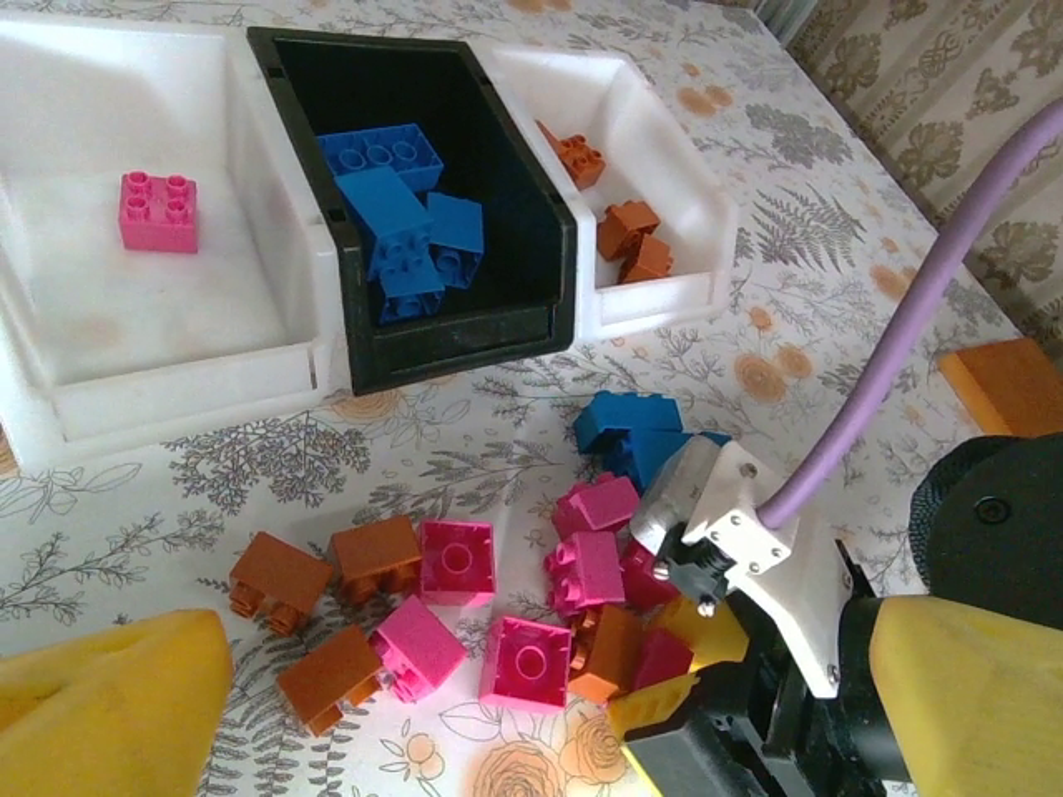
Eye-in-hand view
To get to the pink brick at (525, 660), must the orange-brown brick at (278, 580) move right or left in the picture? Right.
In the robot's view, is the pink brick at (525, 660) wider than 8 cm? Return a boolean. False
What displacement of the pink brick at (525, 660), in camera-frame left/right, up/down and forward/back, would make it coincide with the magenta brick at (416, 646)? Left 4.0 cm; up 1.5 cm; back 2.4 cm.
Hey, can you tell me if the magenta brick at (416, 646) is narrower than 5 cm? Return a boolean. True
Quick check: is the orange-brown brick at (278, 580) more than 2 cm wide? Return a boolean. True
